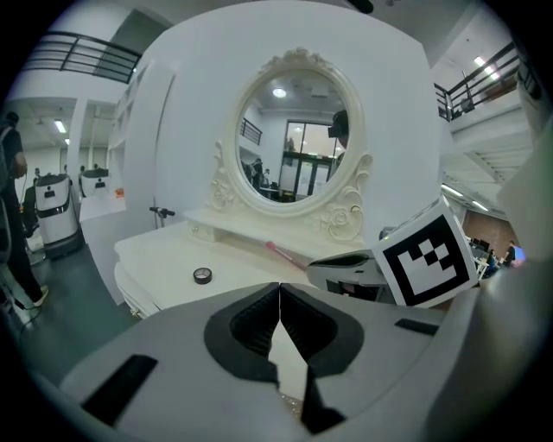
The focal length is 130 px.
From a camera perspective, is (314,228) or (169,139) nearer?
(314,228)

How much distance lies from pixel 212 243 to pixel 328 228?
0.450m

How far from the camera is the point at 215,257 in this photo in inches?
15.91

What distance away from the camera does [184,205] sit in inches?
26.94

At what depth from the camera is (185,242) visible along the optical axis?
449mm

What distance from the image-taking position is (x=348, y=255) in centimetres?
17.6

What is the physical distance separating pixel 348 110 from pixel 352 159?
0.188 m

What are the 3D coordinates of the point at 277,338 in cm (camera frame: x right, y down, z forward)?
(-0.2, 22.7, 19.3)

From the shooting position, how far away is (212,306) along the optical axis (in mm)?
60

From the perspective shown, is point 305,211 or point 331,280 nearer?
point 331,280

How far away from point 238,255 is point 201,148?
572 millimetres

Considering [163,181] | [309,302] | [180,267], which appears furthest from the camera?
[163,181]

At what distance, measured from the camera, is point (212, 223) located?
1.499ft

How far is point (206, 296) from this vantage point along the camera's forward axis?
0.254 m

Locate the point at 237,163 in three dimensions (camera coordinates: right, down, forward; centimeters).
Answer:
(-17.9, -23.9, 52.2)

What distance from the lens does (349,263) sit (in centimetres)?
17.4

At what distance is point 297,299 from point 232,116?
664mm
